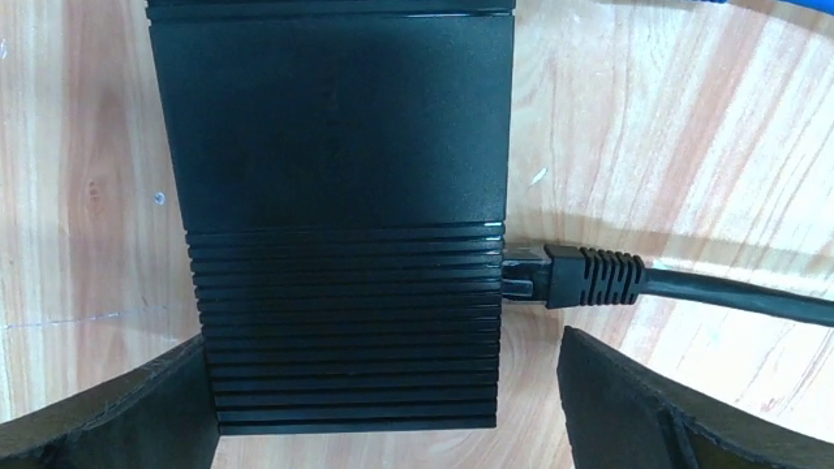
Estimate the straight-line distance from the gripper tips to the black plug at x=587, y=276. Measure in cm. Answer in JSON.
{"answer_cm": 5.1}
